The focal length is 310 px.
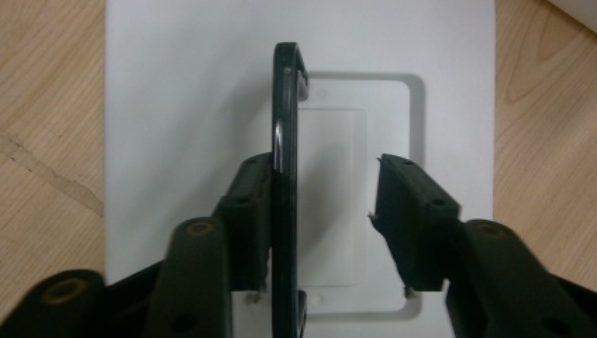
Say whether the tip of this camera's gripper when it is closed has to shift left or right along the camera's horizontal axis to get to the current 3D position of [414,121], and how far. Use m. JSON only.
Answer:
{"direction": "right", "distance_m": 0.045}

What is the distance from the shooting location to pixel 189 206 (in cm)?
13.4

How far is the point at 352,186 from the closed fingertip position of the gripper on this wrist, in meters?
0.034

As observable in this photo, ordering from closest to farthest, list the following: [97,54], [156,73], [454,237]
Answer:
[454,237] < [156,73] < [97,54]

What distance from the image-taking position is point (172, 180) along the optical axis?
14.1 cm

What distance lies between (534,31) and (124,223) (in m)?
0.230

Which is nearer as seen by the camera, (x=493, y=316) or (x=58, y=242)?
(x=493, y=316)

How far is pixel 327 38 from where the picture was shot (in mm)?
141

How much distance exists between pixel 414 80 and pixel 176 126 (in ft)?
0.368

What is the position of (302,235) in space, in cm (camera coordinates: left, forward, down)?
(-0.2, 14.2, 3.1)

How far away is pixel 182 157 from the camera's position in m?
0.141

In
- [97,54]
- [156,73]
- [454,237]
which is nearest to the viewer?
[454,237]

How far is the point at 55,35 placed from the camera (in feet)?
0.522

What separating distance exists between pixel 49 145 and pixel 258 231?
15.1 cm

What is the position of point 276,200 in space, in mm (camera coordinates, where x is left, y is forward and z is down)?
(6, 88, 9)

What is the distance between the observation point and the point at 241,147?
13.7 cm

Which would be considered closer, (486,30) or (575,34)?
(486,30)

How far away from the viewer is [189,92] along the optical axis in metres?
0.140

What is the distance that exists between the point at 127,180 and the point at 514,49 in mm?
208

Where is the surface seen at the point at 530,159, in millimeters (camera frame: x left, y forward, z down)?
(-125, 164, -5)

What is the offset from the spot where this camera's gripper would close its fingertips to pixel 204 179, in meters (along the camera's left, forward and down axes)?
(0.051, 0.022, -0.003)

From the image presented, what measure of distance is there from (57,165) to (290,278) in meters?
0.151

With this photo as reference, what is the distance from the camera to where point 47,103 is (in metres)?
0.160

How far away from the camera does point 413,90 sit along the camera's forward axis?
0.142m

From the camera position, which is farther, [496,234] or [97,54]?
[97,54]

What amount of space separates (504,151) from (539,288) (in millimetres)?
132

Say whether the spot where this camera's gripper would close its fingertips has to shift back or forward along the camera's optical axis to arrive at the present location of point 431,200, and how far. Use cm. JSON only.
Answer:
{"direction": "back", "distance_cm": 3.7}
